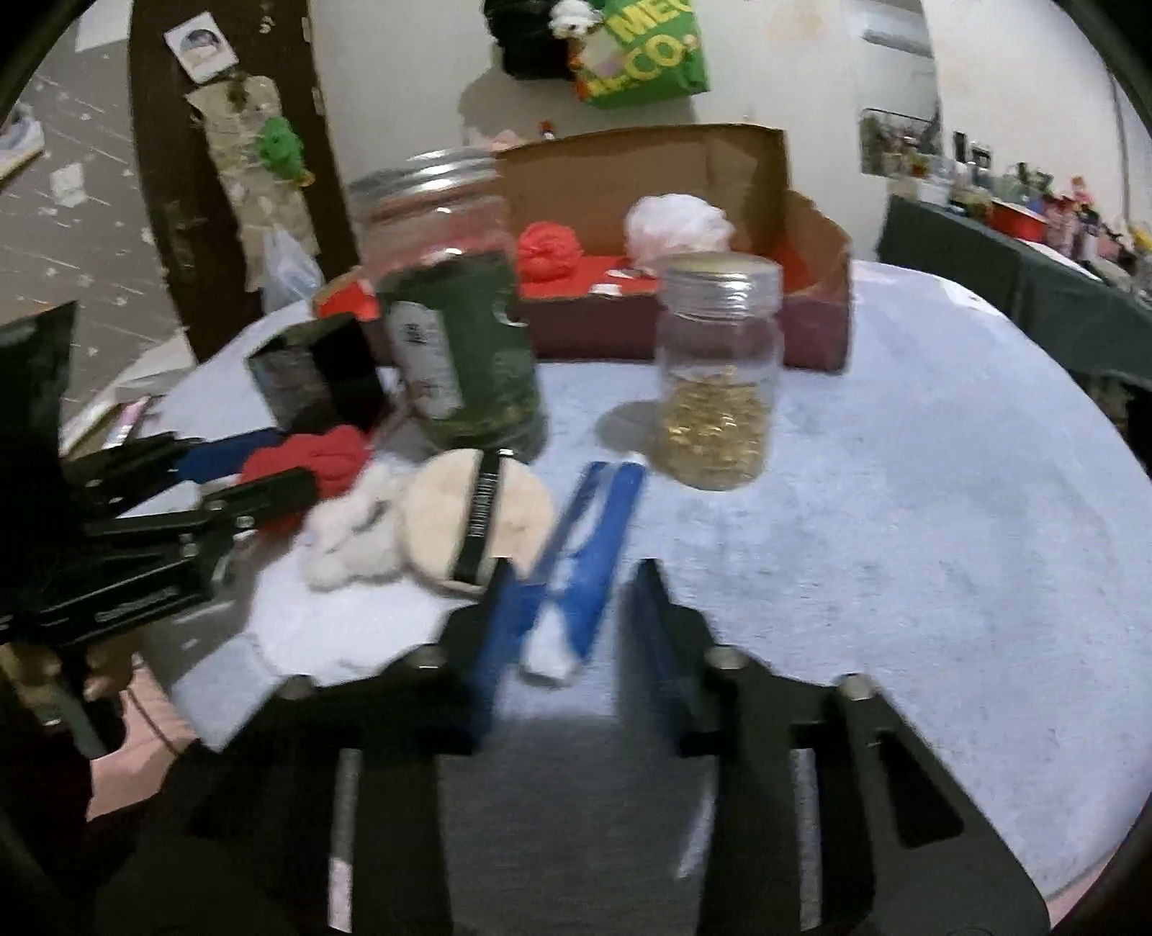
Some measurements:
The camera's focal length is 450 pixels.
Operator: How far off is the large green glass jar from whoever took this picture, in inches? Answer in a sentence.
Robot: The large green glass jar lies at roughly 5.0 in from the camera.
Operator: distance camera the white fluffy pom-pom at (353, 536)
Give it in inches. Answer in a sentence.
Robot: From the viewpoint of this photo, the white fluffy pom-pom at (353, 536) is 5.9 in away.
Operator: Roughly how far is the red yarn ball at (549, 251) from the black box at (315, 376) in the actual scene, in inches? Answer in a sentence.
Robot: The distance of the red yarn ball at (549, 251) from the black box at (315, 376) is about 10.0 in.
